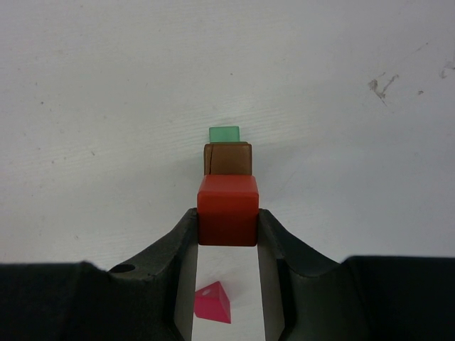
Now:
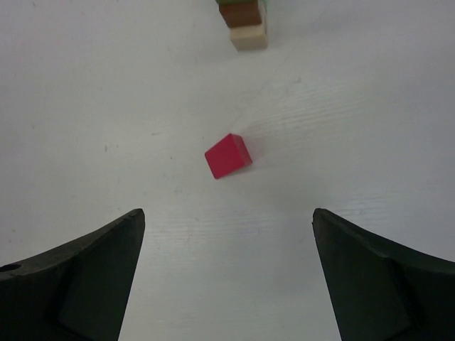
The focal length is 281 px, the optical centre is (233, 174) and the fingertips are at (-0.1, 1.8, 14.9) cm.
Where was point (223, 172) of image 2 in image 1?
[208, 319]
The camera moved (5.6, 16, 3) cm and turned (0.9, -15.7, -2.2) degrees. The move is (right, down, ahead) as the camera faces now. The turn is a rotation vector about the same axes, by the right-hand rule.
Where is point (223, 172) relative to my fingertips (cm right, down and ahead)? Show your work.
Match in image 1: (208, 319)
Lens distortion: small
Without the rotation = (208, 319) rotated by (-0.9, 15.7, 2.2) degrees = (280, 327)
Parallax in y = 327 - 172 = 155 px
Pixels from centre = 327 - 174 = 153 px
Depth = (focal length * move down - pixels from centre * move ahead) / parallax = (281 * 16 - 153 * 3) / 155 = (4496 - 459) / 155 = 4037 / 155 = 26.0 cm
Right of the camera = (x - centre x) * depth / focal length = (223 - 233) * 26.0 / 281 = -0.9 cm
Down from the camera = (y - centre y) * depth / focal length = (172 - 174) * 26.0 / 281 = -0.2 cm
Offset = (right, down, depth) - fingertips = (-0.9, -0.2, 26.0) - (-0.1, 1.8, 14.9) = (-0.8, -2.0, 11.1) cm
Between the fingers? no
